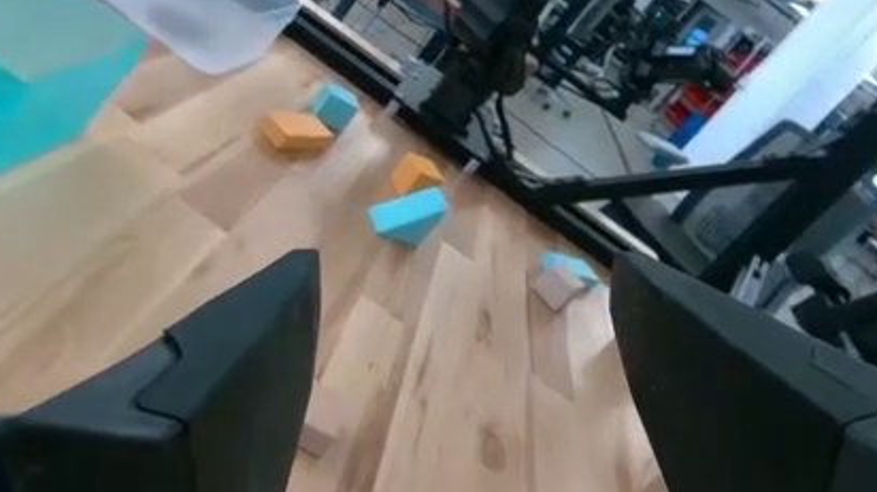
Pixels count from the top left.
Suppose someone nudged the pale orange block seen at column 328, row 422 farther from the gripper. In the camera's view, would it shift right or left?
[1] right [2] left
2
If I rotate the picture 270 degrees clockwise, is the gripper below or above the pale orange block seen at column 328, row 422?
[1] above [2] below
1
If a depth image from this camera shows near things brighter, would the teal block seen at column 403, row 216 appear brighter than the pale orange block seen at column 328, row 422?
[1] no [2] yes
1
